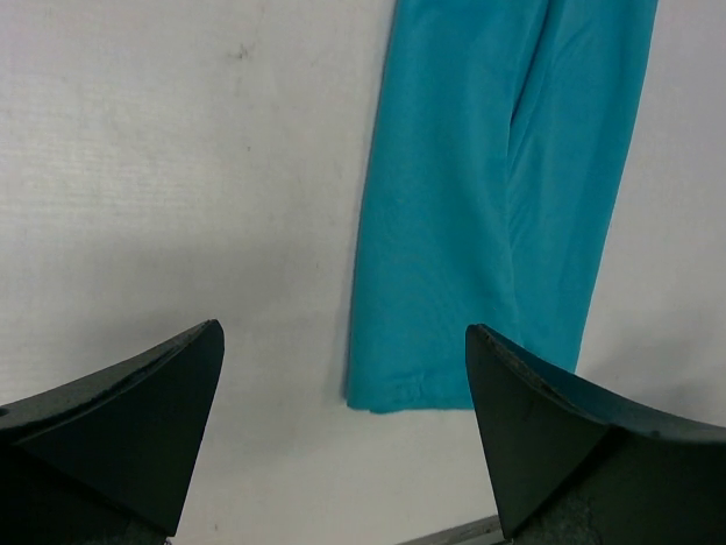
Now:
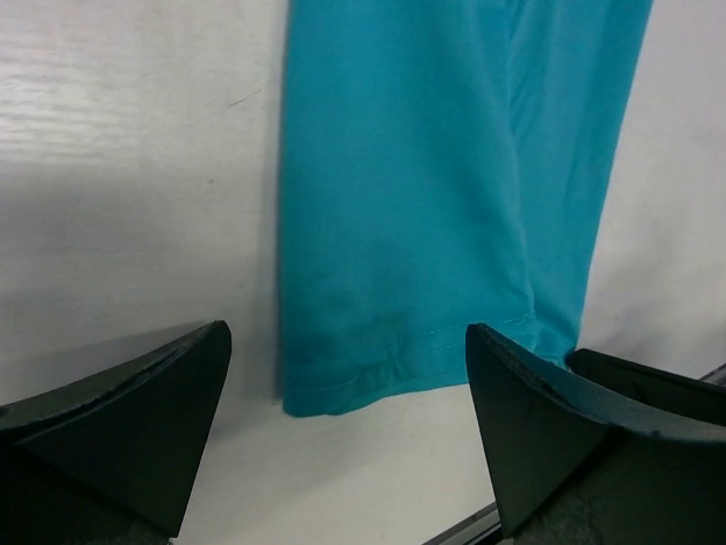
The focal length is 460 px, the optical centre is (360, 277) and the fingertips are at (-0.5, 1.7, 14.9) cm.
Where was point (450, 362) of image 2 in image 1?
[461, 390]
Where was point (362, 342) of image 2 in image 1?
[399, 367]
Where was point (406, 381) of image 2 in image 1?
[429, 399]
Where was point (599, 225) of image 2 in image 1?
[591, 304]
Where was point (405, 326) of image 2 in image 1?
[429, 360]
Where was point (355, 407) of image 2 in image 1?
[391, 410]
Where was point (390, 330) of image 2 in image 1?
[418, 361]
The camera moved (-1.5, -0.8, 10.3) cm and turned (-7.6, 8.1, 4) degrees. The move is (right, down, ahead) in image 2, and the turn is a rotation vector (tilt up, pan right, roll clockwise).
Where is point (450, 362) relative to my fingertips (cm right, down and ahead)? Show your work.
Match in image 1: (461, 390)
Lens distortion: small
With the camera's turn undone = (461, 390) rotated by (7.6, -8.1, -4) degrees = (398, 321)
Disparity in x = 398 − 450 = -52 px
Pixels from centre = 398 − 360 = 38 px
Depth = (focal length × move right − pixels from centre × move ahead) ÷ disparity = (460 × (-1.5) − 38 × 10.3) ÷ (-52) = (-690 − 391.4) ÷ (-52) = -1081.4 ÷ (-52) = 20.8 cm
Right of the camera = (x − centre x) × depth ÷ focal length = (450 − 360) × 20.8 ÷ 460 = 4.1 cm
Down from the camera = (y − centre y) × depth ÷ focal length = (362 − 277) × 20.8 ÷ 460 = 3.8 cm
From the fingertips = (right, down, depth) − fingertips = (4.1, 3.8, 20.8) − (-0.5, 1.7, 14.9) = (4.6, 2.1, 5.9) cm
Between the fingers? no
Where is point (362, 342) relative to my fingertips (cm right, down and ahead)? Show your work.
Match in image 1: (399, 367)
Lens distortion: small
With the camera's turn undone = (399, 367) rotated by (7.6, -8.1, -4) degrees = (338, 304)
Disparity in y = 304 − 342 = -38 px
Pixels from centre = 304 − 277 = 27 px
Depth = (focal length × move down − pixels from centre × move ahead) ÷ disparity = (460 × (-0.8) − 27 × 10.3) ÷ (-38) = (-368 − 278.1) ÷ (-38) = -646.1 ÷ (-38) = 17.0 cm
Right of the camera = (x − centre x) × depth ÷ focal length = (362 − 360) × 17.0 ÷ 460 = 0.1 cm
Down from the camera = (y − centre y) × depth ÷ focal length = (342 − 277) × 17.0 ÷ 460 = 2.4 cm
From the fingertips = (right, down, depth) − fingertips = (0.1, 2.4, 17.0) − (-0.5, 1.7, 14.9) = (0.6, 0.7, 2.1) cm
Between the fingers? no
